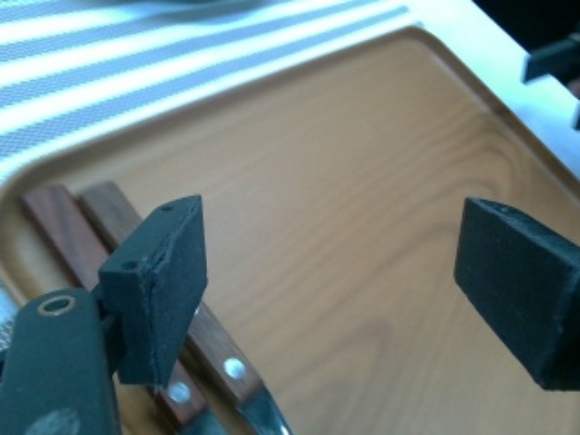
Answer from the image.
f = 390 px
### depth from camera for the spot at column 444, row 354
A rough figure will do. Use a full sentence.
Looking through the camera, the spot at column 444, row 354 is about 20 cm away.

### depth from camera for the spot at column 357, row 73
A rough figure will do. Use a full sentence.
Looking through the camera, the spot at column 357, row 73 is about 29 cm away.

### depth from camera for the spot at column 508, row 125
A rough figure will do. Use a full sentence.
Looking through the camera, the spot at column 508, row 125 is about 35 cm away.

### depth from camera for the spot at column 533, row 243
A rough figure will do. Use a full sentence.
Looking through the camera, the spot at column 533, row 243 is about 8 cm away.

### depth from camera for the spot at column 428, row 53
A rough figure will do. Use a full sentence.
Looking through the camera, the spot at column 428, row 53 is about 36 cm away.

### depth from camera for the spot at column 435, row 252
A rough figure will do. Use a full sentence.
Looking through the camera, the spot at column 435, row 252 is about 23 cm away.

